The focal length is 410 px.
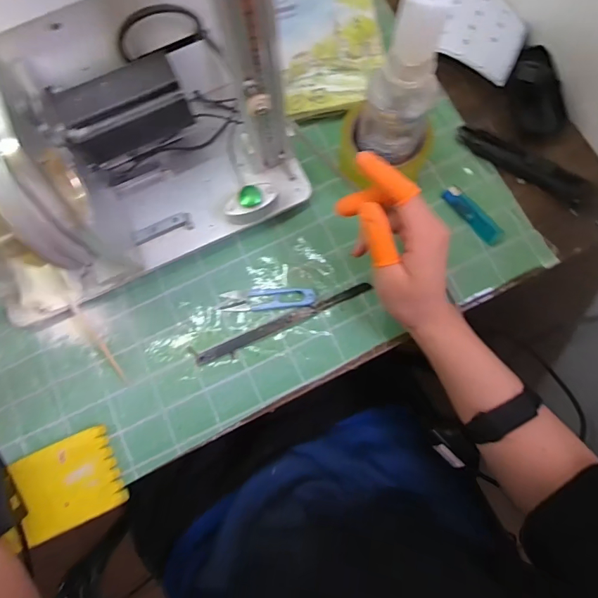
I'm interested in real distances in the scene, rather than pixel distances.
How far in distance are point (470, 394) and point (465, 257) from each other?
15.1cm

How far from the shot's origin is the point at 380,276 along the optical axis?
357 mm

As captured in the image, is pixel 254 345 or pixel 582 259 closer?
pixel 254 345

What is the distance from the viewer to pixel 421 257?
1.130ft

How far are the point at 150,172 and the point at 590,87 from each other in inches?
19.68

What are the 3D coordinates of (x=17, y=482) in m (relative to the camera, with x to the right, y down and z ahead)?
(-0.274, 0.180, 0.400)

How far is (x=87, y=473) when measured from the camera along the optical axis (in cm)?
40.2

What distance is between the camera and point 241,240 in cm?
45.9

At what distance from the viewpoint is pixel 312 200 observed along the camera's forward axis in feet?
1.519

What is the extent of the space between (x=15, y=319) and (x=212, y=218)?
23.2 centimetres

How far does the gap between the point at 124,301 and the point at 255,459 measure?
0.236m

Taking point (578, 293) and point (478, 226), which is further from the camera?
point (578, 293)

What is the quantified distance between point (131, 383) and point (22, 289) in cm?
14.4

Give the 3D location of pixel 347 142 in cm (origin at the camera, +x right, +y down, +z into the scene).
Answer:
(5.2, -16.9, 44.2)

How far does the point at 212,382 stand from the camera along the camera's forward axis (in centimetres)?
42.8

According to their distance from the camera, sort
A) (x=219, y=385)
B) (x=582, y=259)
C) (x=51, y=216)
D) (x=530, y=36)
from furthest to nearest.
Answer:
(x=582, y=259), (x=530, y=36), (x=219, y=385), (x=51, y=216)

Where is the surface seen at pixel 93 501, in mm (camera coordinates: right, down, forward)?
(-196, 193, 392)

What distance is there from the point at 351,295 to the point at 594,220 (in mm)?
278

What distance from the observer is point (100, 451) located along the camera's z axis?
1.342 ft

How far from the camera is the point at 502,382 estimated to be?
1.241 ft

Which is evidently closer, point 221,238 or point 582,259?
point 221,238

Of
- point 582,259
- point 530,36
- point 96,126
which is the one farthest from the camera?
point 582,259

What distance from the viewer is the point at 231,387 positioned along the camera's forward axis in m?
0.426
